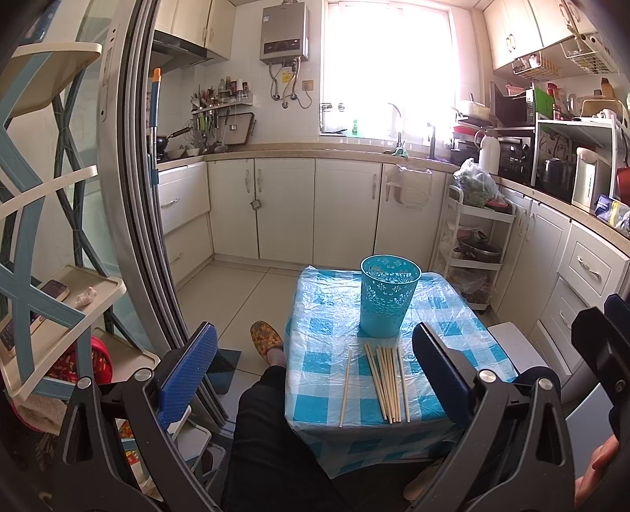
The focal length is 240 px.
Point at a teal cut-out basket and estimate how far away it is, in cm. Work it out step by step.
Pixel: (399, 272)
Endpoints: (389, 337), (391, 255)
Size in the image = √((391 - 389)² + (337 - 255)²) = 82 px
Real size ≈ 19.1 cm
Depth = focal length × real size / size in the image = 240 × 19.1 / 82 = 55.9 cm
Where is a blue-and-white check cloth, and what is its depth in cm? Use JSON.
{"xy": [322, 327], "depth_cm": 55.3}
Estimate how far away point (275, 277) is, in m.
1.539
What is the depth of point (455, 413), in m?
0.063
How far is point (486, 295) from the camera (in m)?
1.123
